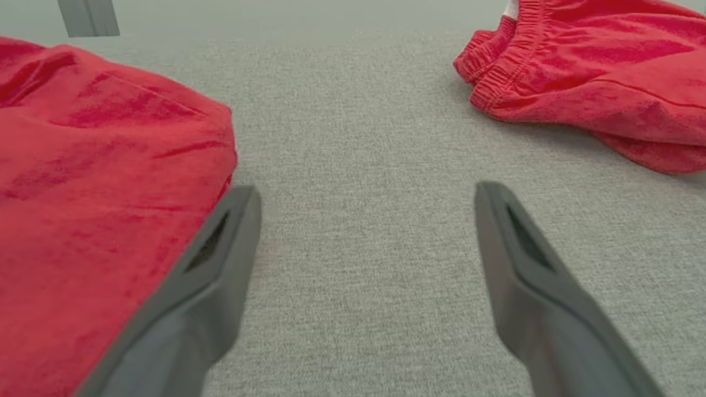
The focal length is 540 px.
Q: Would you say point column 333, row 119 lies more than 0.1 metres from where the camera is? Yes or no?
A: yes
